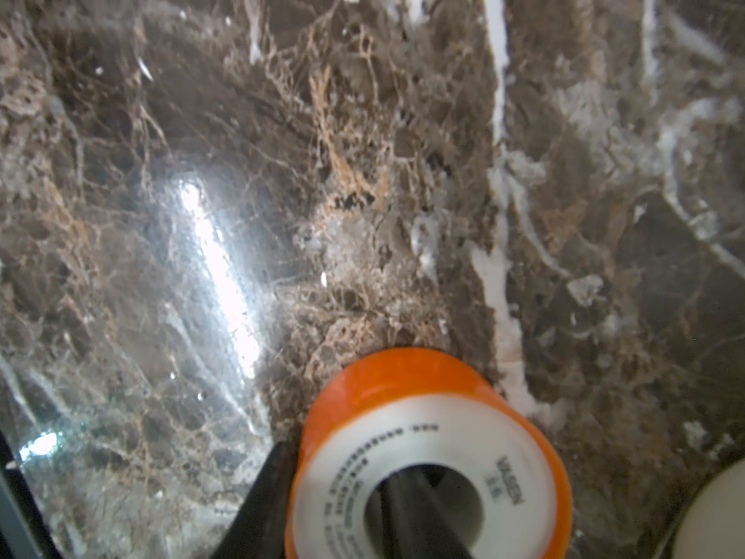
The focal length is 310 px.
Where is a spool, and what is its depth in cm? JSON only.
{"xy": [408, 408], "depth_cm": 7.5}
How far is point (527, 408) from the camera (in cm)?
10.2
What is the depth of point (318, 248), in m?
0.094
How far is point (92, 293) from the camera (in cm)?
9.5
